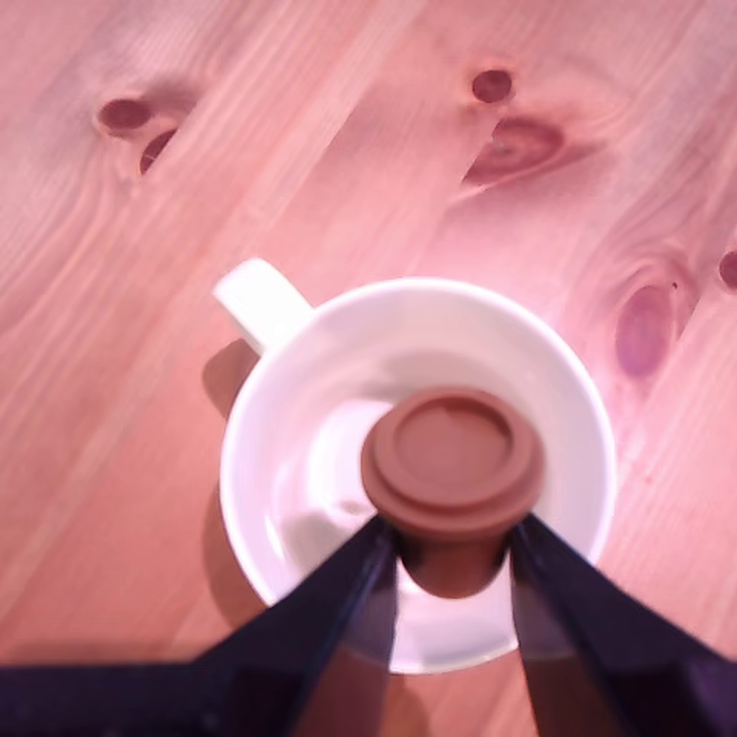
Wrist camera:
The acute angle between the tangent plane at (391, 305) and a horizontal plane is 70 degrees.
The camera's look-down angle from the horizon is 78 degrees.
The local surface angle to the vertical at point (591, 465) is 38 degrees.
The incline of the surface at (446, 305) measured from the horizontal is 64 degrees.
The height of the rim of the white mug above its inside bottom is 7.3 cm.
